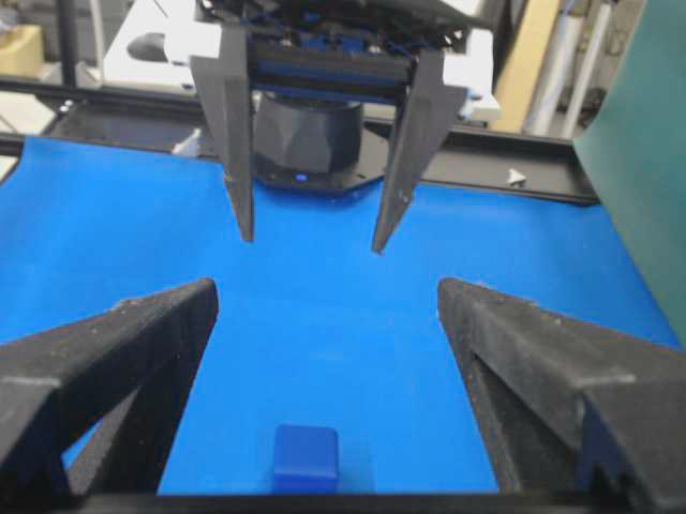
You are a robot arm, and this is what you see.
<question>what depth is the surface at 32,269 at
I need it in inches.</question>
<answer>~23.5 inches.</answer>
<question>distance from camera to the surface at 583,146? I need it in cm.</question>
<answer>~94.3 centimeters.</answer>
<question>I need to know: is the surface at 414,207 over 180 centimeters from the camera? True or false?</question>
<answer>False.</answer>
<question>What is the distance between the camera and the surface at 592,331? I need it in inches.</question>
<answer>~4.5 inches.</answer>
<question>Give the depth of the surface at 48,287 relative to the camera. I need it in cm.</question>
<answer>~58.1 centimeters.</answer>
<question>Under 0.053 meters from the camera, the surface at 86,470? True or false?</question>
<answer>False.</answer>
